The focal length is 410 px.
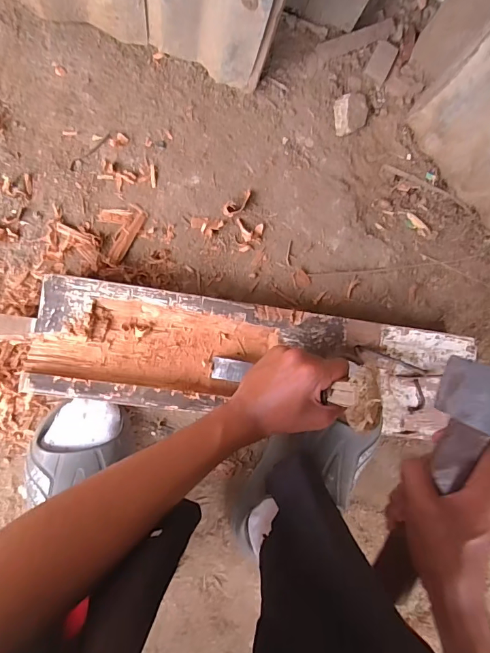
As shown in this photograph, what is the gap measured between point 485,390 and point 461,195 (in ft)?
1.265

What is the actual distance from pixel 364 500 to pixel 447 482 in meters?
0.245

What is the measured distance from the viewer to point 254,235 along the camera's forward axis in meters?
0.543

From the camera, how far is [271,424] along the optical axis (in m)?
0.406

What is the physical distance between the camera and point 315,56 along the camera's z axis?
1.823 ft

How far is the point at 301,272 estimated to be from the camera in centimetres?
55.2

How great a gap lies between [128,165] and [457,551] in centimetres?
53.1

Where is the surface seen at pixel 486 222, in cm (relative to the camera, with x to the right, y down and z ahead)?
(36.4, -15.7, 61.8)

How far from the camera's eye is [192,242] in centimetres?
53.3

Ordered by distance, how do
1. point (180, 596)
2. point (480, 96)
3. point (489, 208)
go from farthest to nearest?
point (489, 208) > point (180, 596) > point (480, 96)

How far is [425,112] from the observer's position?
561 mm

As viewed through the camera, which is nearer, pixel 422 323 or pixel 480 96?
pixel 480 96

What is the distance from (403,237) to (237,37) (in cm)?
33.8

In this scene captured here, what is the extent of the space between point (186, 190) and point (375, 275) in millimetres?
281

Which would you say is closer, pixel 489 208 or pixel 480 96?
pixel 480 96

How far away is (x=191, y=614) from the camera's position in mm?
532

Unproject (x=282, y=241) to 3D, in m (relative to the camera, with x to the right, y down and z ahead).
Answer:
(0.050, -0.114, 0.550)

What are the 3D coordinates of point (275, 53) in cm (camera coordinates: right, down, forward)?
(4.0, -36.5, 54.7)

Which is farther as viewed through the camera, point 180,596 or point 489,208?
point 489,208

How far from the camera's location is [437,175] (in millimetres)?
605

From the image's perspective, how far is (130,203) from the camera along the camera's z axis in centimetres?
52.4

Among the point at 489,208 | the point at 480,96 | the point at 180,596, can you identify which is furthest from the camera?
the point at 489,208

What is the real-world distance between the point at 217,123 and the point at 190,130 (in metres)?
0.037
